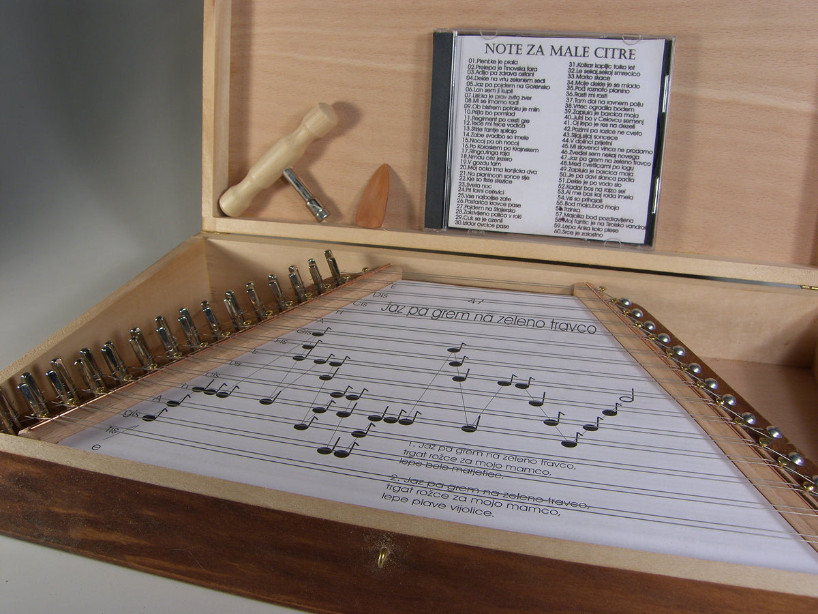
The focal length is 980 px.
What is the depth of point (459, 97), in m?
0.596
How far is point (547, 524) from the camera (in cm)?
40.6
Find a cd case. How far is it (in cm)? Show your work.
Pixel: (547, 135)
Opposite edges: (429, 135), (662, 132)
Span in pixels = √((662 - 429)² + (135 - 132)²) = 233 px
Real span ≈ 14.0 cm
Depth = focal length · real span / span in pixels = 980 · 14.0 / 233 = 58.9 cm
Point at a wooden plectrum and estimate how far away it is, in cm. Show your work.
Pixel: (373, 200)
Opposite edges: (365, 228), (384, 164)
Span in pixels = √((384 - 365)² + (228 - 164)²) = 67 px
Real span ≈ 4.1 cm
Depth = focal length · real span / span in pixels = 980 · 4.1 / 67 = 60.0 cm
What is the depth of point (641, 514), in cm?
41.2
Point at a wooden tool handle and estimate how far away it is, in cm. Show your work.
Pixel: (278, 159)
Opposite edges: (223, 211), (332, 108)
Span in pixels = √((332 - 223)² + (211 - 108)²) = 150 px
Real span ≈ 9.4 cm
Depth = focal length · real span / span in pixels = 980 · 9.4 / 150 = 61.4 cm
